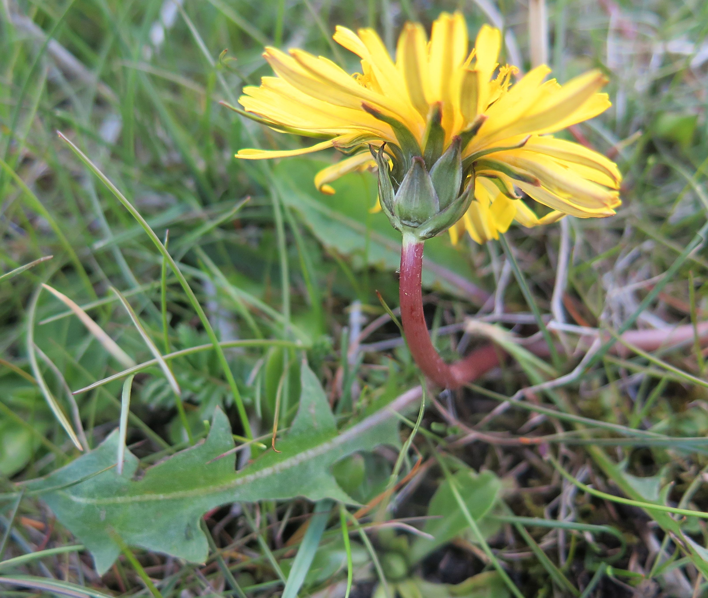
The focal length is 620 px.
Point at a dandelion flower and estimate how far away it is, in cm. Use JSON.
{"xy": [440, 143], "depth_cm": 5.8}
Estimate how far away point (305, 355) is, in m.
0.078
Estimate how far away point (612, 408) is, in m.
0.078
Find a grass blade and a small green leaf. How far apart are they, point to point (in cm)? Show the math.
Grass blade: pixel (180, 280), depth ≈ 6.4 cm
Small green leaf: pixel (451, 513), depth ≈ 7.1 cm
Offset across the image ≈ 3.9 cm
Depth offset = 7.1 - 6.4 = 0.7 cm
Distance = √(offset across the image² + depth offset²) = √(3.9² + 0.7²) = 4.0 cm
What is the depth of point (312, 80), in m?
0.056
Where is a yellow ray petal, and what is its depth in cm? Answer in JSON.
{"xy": [559, 178], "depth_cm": 5.7}
